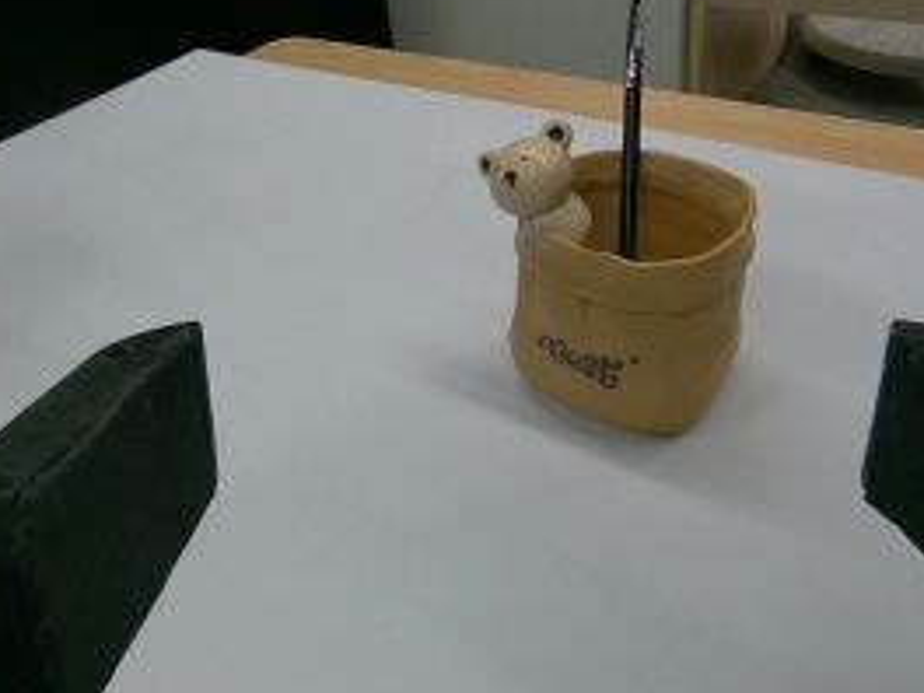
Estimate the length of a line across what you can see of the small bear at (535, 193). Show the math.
Physical span ≈ 2.9 cm
Edges: (524, 140), (543, 233)
Apparent span = √((543 - 524)² + (233 - 140)²) = 95 px
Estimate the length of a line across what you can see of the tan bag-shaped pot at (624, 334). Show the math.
Physical span ≈ 9.8 cm
Edges: (609, 422), (652, 153)
Apparent span = √((652 - 609)² + (422 - 153)²) = 272 px
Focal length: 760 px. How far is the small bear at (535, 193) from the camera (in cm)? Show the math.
Depth = focal length × physical span / apparent span = 760 × 2.9 / 95 = 23.2 cm
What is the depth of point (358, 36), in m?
1.71
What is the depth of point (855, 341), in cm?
29.5
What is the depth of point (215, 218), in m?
0.43
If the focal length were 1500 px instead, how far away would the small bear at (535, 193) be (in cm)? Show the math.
Depth = focal length × physical span / apparent span = 1500 × 2.9 / 95 = 45.8 cm
